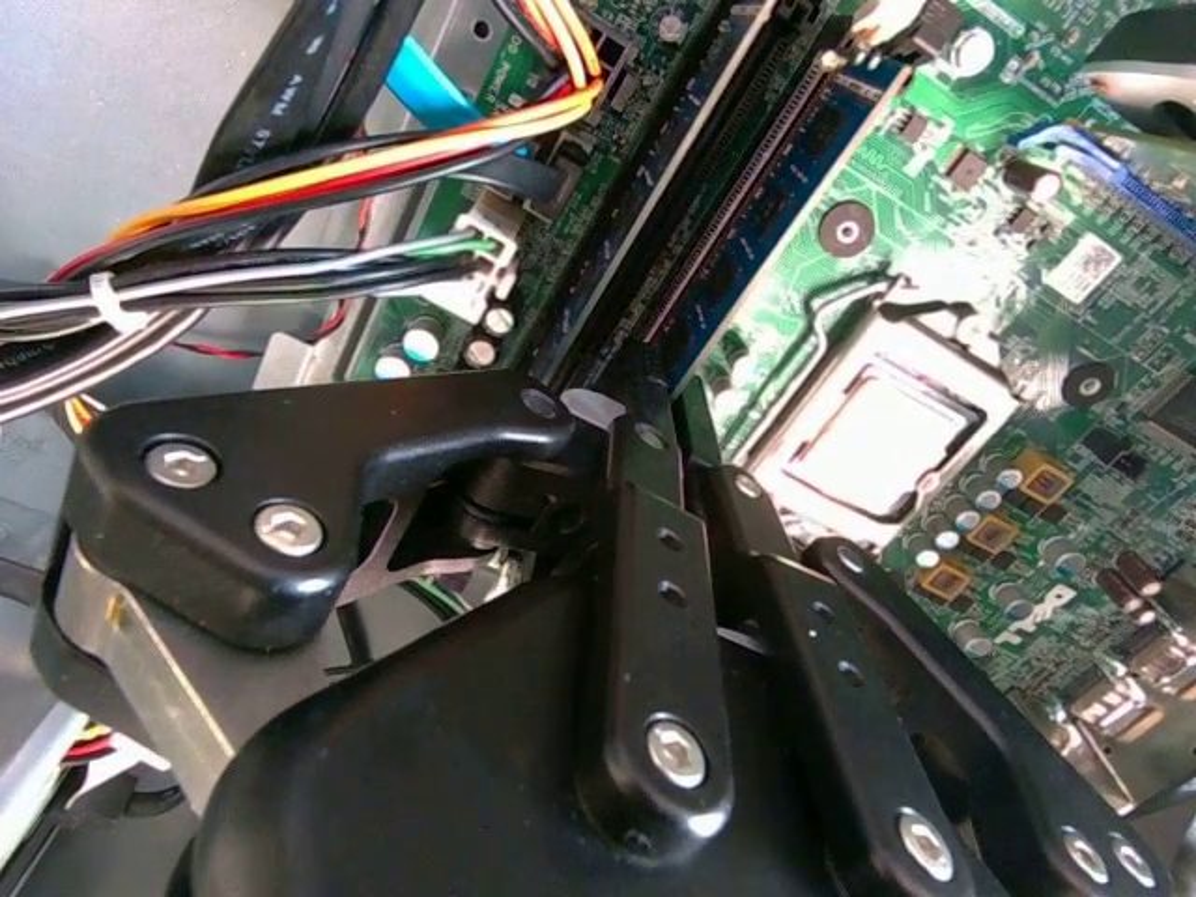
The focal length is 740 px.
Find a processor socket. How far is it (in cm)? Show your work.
Pixel: (899, 410)
Edge pixels: (801, 517), (955, 346)
Apparent size = √((955 - 801)² + (517 - 346)²) = 230 px
Physical size ≈ 5.5 cm
Depth = focal length × physical size / apparent size = 740 × 5.5 / 230 = 17.7 cm
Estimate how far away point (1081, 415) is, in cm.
18.1
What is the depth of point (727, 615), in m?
0.106
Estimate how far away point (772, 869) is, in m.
0.067
